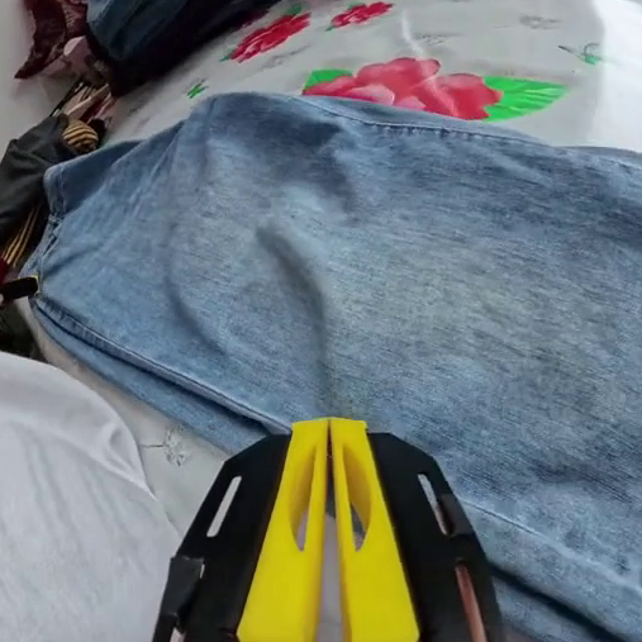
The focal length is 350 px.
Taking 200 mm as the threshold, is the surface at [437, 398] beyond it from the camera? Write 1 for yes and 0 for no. 0
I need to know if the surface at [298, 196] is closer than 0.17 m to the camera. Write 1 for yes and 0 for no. 0
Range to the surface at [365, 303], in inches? 7
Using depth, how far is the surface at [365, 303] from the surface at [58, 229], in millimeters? 429
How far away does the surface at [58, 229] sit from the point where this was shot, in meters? 0.39
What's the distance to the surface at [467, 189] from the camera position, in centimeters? 19
